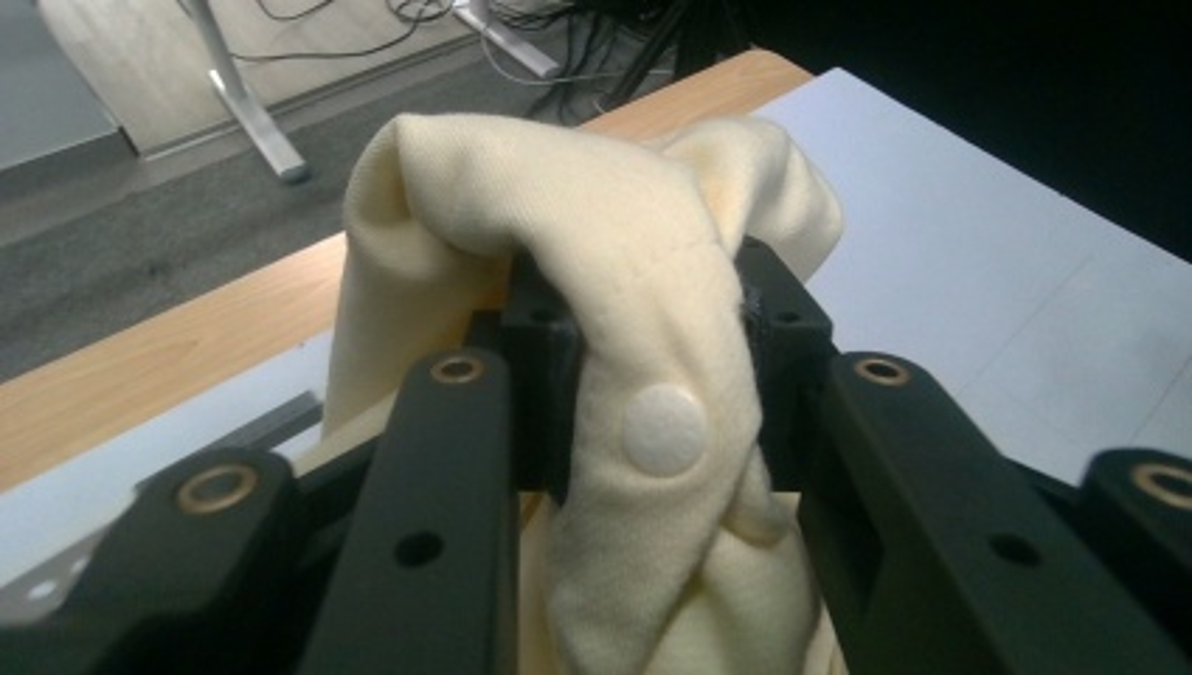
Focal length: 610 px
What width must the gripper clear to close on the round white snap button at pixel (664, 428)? About 1.1 cm.
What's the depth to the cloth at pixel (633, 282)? About 8.3 cm.
